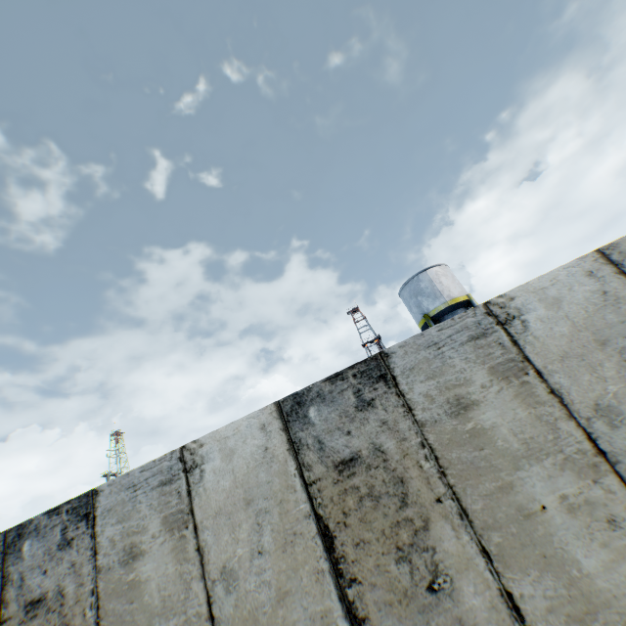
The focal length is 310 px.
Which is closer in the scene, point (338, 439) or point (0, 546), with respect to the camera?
point (338, 439)

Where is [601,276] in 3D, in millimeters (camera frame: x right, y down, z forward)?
(2833, -361, 3078)

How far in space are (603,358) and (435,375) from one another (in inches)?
56.4

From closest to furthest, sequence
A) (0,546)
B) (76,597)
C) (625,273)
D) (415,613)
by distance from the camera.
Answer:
(415,613) → (625,273) → (76,597) → (0,546)

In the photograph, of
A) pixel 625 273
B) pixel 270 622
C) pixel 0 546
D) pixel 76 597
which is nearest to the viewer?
pixel 270 622

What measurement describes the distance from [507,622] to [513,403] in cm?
163

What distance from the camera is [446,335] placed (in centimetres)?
326

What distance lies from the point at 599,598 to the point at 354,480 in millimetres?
1883

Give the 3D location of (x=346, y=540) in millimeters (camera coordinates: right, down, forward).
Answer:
(303, 2043, 2812)

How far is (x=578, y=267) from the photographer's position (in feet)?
10.4

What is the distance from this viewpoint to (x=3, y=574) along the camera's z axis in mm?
3561

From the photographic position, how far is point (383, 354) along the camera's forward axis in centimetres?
336

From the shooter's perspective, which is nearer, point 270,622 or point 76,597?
point 270,622

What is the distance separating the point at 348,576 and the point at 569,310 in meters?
3.19

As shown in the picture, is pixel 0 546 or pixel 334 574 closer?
pixel 334 574

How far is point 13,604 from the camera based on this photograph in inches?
134

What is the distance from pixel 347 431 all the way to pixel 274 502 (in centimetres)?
99

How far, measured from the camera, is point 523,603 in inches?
93.0

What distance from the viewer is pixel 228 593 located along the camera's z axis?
290 centimetres

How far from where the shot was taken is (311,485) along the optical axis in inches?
120

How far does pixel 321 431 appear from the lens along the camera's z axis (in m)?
3.23

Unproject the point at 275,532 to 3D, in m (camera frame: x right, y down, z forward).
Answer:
(-0.36, 2.10, 2.99)

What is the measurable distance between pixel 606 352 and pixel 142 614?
501 cm
